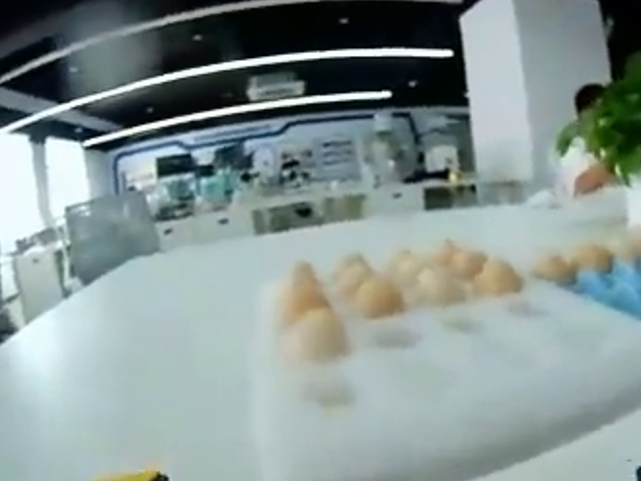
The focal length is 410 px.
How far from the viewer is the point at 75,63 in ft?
11.70

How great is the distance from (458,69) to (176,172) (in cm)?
415.8

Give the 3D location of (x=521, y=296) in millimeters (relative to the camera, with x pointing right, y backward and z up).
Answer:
(155, -292, -42)

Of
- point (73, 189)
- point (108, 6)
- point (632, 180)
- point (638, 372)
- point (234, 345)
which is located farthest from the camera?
point (73, 189)

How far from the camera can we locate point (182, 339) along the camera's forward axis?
409 millimetres

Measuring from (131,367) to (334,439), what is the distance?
0.839 ft

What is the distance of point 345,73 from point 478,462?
18.903 feet

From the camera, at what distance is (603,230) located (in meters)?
0.66

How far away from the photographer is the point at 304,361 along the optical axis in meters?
0.24

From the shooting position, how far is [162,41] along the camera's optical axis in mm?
3781

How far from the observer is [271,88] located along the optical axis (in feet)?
17.33

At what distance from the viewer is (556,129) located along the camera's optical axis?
300.2 cm

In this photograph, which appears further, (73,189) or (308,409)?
(73,189)

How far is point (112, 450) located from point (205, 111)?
18.802 ft

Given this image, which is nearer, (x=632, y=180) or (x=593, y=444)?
(x=593, y=444)

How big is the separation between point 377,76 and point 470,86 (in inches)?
75.64

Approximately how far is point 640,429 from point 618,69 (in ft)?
14.95

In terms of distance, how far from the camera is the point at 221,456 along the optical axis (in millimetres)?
208

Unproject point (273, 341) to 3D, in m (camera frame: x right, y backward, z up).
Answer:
(-0.033, -0.276, -0.068)

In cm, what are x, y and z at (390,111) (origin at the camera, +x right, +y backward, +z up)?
(91.5, -547.2, 179.0)

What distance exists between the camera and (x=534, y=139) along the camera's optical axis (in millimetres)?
3018

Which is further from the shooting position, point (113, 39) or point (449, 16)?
point (449, 16)

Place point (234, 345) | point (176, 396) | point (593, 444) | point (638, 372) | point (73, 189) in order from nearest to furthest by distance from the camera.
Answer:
point (593, 444) → point (638, 372) → point (176, 396) → point (234, 345) → point (73, 189)
